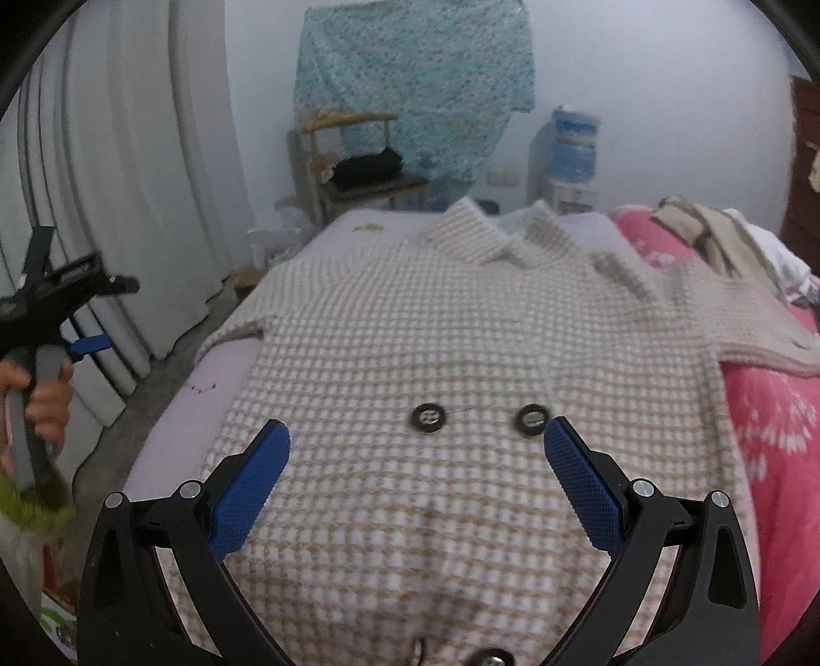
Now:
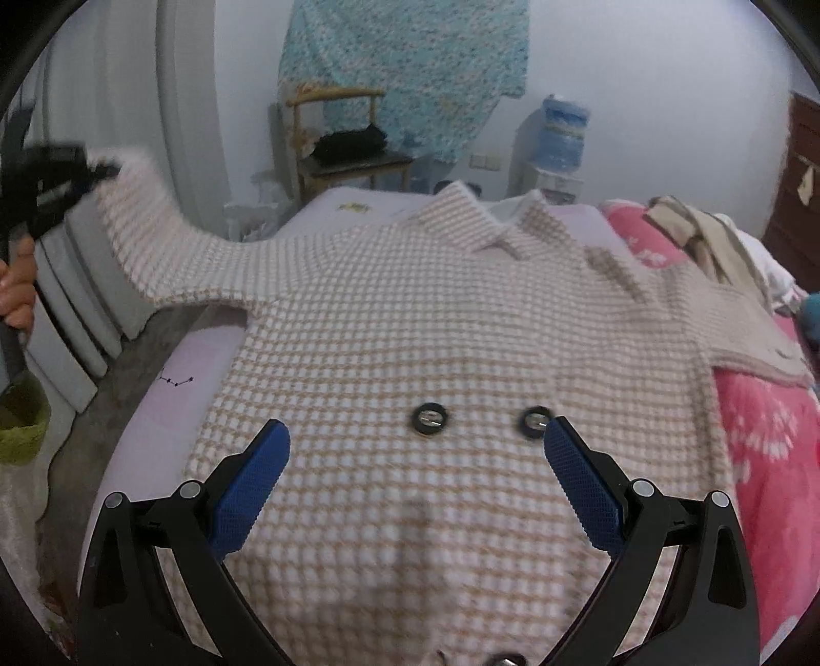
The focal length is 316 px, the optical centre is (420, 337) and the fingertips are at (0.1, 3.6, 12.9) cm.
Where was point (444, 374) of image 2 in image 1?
[444, 376]
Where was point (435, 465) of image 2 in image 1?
[431, 459]
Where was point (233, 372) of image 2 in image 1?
[251, 377]
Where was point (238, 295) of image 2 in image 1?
[255, 311]
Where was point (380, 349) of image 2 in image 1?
[386, 354]
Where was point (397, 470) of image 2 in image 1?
[394, 462]
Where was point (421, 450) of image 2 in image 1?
[418, 445]
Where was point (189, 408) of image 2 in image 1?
[209, 412]
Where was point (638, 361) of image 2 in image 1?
[642, 359]
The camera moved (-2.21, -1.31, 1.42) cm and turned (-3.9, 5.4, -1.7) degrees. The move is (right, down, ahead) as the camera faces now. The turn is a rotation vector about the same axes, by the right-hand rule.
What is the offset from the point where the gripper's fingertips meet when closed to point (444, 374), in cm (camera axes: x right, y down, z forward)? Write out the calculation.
In image 1: (444, 376)
Lens distortion: small
Corrected for the turn = (444, 376) rotated by (3.9, -5.4, 1.7) degrees = (413, 354)
Shift in x = 413 − 444 = -31 px
Pixels from centre = 413 − 420 = -7 px
Depth = (focal length × move right − pixels from centre × move ahead) ÷ shift = (316 × (-2.21) − (-7) × 1.42) ÷ (-31) = (-698.36 − (-9.94)) ÷ (-31) = -688.42 ÷ (-31) = 22.2 cm
Right of the camera = (x − centre x) × depth ÷ focal length = (444 − 420) × 22.2 ÷ 316 = 1.7 cm
Down from the camera = (y − centre y) × depth ÷ focal length = (374 − 337) × 22.2 ÷ 316 = 2.6 cm
Offset = (right, down, depth) − fingertips = (1.7, 2.6, 22.2) − (0.1, 3.6, 12.9) = (1.6, -1.0, 9.3) cm
Is that point where the fingertips would close? no
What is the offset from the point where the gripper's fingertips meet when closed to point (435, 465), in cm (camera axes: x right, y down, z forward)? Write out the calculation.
In image 1: (431, 459)
Lens distortion: small
Corrected for the turn = (431, 459) rotated by (3.9, -5.4, 1.7) degrees = (398, 435)
Shift in x = 398 − 435 = -37 px
Pixels from centre = 398 − 420 = -22 px
Depth = (focal length × move right − pixels from centre × move ahead) ÷ shift = (316 × (-2.21) − (-22) × 1.42) ÷ (-37) = (-698.36 − (-31.24)) ÷ (-37) = -667.12 ÷ (-37) = 18.0 cm
Right of the camera ≈ 0.9 cm
Down from the camera ≈ 7.7 cm
Offset = (right, down, depth) − fingertips = (0.9, 7.7, 18.0) − (0.1, 3.6, 12.9) = (0.8, 4.1, 5.1) cm
Is that point where the fingertips would close? no
